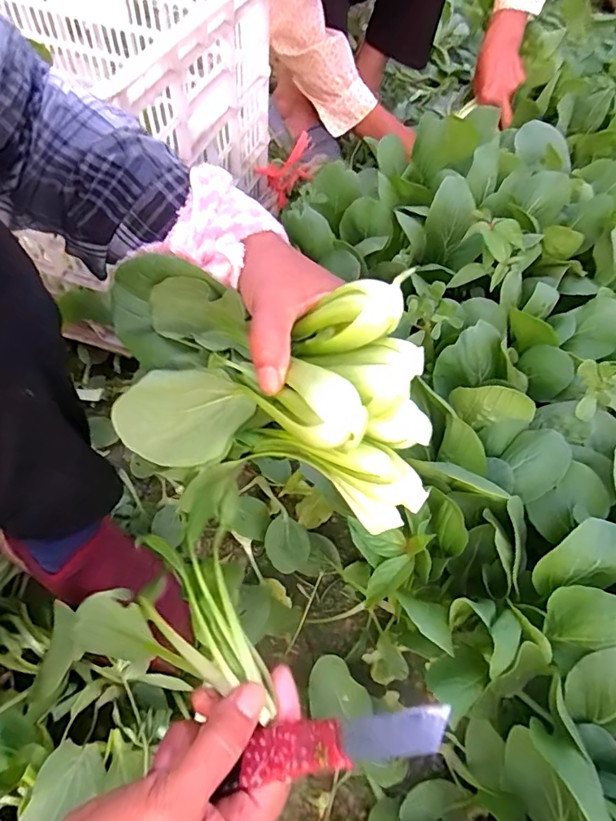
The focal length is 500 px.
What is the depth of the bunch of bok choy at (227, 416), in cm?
29.1
